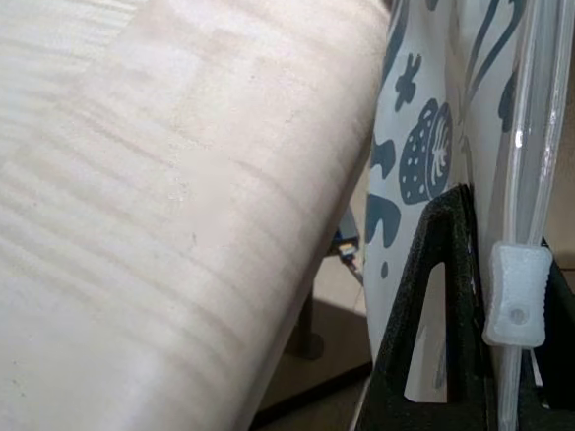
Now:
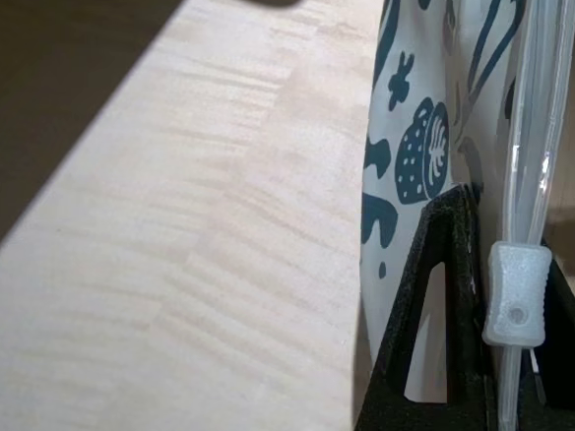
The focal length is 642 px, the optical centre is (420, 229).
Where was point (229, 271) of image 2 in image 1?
[48, 181]
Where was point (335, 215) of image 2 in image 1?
[176, 132]
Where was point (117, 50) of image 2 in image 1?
out of view
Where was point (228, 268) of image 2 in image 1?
[47, 178]
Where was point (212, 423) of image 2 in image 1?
[0, 332]
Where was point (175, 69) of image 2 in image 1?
out of view
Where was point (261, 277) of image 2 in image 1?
[83, 188]
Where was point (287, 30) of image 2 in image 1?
out of view
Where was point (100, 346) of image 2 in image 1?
out of view
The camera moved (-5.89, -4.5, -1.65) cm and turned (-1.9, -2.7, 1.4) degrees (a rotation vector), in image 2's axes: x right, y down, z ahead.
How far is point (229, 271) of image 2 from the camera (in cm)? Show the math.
Match in image 1: (48, 181)
Lens distortion: small
Without the rotation = (48, 181) rotated by (1.9, 2.7, -1.4) degrees = (85, 170)
Disparity in x = 85 - 229 = -144 px
Pixels from centre = 85 - 420 = -335 px
Depth = (focal length * move right - pixels from centre * move ahead) / disparity = (642 * (-5.89) - (-335) * (-1.65)) / (-144) = (-3781.38 - 552.75) / (-144) = -4334.13 / (-144) = 30.1 cm
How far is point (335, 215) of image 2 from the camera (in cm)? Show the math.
Match in image 1: (176, 132)
Lens distortion: small
Without the rotation = (176, 132) rotated by (1.9, 2.7, -1.4) degrees = (206, 117)
Disparity in x = 206 - 335 = -129 px
Pixels from centre = 206 - 420 = -214 px
Depth = (focal length * move right - pixels from centre * move ahead) / disparity = (642 * (-5.89) - (-214) * (-1.65)) / (-129) = (-3781.38 - 353.1) / (-129) = -4134.48 / (-129) = 32.1 cm
